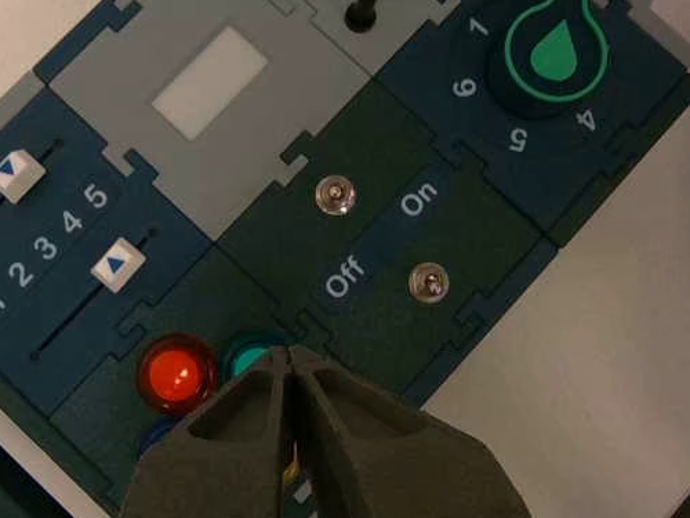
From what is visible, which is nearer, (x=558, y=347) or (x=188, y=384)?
(x=188, y=384)

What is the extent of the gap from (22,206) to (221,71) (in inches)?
3.99

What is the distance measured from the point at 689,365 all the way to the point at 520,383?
9.8 cm

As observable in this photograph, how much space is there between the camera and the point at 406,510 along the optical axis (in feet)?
0.239

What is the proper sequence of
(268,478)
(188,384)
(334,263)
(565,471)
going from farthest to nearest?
1. (565,471)
2. (334,263)
3. (188,384)
4. (268,478)

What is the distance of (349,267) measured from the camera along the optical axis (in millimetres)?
253

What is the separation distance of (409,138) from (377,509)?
0.207 m

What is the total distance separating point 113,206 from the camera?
0.779 feet

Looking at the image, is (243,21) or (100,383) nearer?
(100,383)

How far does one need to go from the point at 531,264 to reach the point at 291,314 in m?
0.104

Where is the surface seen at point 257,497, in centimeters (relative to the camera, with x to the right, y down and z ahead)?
(-1.1, 2.9, 7.2)

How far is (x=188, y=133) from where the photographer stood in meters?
0.246

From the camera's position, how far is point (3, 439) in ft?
0.916

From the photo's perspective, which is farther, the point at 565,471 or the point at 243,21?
the point at 565,471

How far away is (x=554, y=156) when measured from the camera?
27.2cm

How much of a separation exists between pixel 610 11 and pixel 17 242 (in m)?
0.275

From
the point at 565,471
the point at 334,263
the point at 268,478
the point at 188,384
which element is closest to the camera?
the point at 268,478

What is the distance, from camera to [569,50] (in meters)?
0.255

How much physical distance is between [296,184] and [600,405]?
0.223 m

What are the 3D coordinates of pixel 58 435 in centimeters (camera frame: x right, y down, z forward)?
(-11.5, 7.1, 22.5)

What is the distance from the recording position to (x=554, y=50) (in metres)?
0.255

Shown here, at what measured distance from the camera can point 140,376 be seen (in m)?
0.229

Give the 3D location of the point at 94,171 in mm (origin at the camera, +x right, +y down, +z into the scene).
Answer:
(-104, -37, 237)
